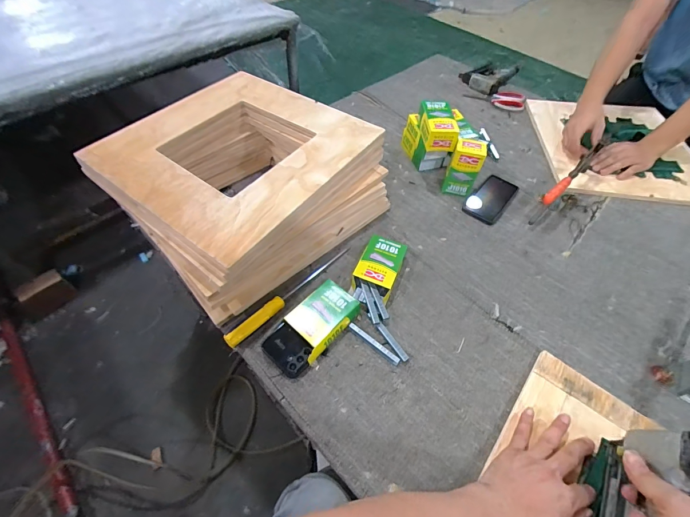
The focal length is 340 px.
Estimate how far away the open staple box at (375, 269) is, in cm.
64.6
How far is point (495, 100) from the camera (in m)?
1.062
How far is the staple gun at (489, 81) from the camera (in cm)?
116.0
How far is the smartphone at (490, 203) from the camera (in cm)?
79.7
